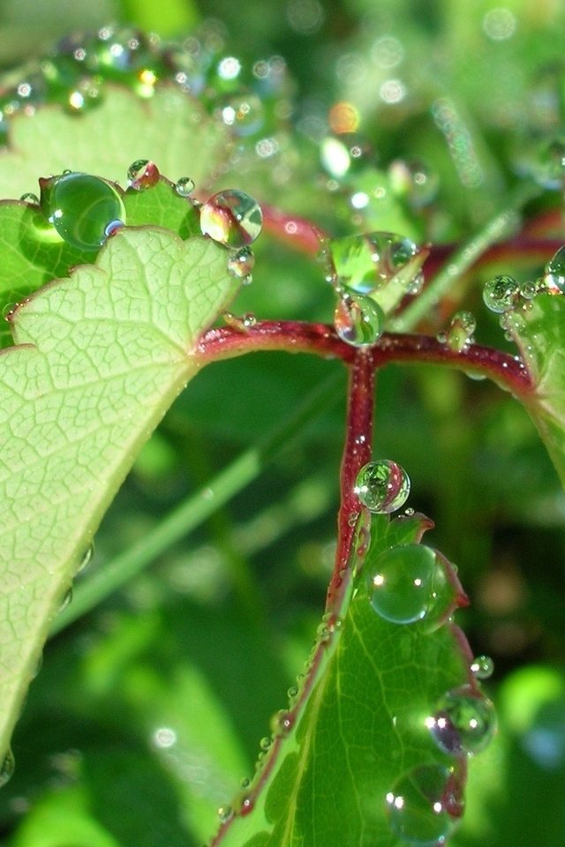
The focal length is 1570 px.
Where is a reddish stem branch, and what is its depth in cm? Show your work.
Pixel: (374, 355)
Edges: (205, 333), (525, 368)
Size in the image = sqrt((525 - 205)^2 + (368 - 333)^2) = 322 px
True size ≈ 1.0 cm
Distance = focal length * true size / size in the image = 1570 * 1.0 / 322 = 4.9 cm
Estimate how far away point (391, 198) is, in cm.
6.2
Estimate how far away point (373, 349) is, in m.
0.050
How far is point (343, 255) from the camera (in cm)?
5.1
